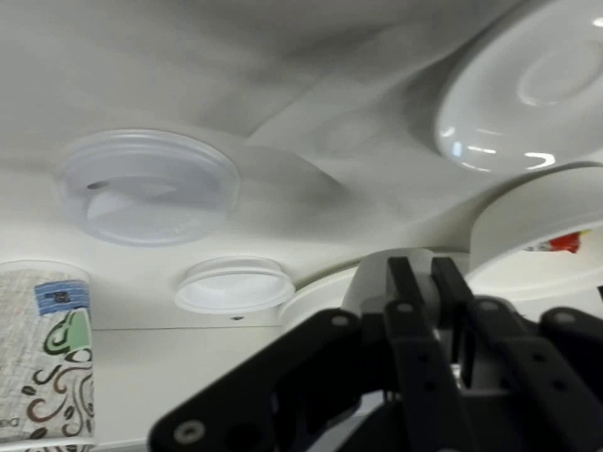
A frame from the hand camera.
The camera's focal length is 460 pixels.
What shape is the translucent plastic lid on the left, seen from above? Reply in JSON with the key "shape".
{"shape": "round"}
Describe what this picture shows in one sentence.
A black gripper reaches over a white surface holding plastic lids, white dishes or containers, and a cup with a brown and green pattern.
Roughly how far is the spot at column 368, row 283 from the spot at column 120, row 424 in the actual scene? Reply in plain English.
The spot at column 368, row 283 and the spot at column 120, row 424 are 35.7 centimetres apart.
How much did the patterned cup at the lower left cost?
Can't tell from the photo.
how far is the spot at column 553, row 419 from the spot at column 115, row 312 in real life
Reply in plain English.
Going straight from the spot at column 115, row 312 to the spot at column 553, row 419 covers 40.6 centimetres.
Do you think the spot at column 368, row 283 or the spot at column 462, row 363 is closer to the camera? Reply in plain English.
Comparing the spot at column 368, row 283 and the spot at column 462, row 363, the smaller distance from the camera belongs to the spot at column 462, row 363.
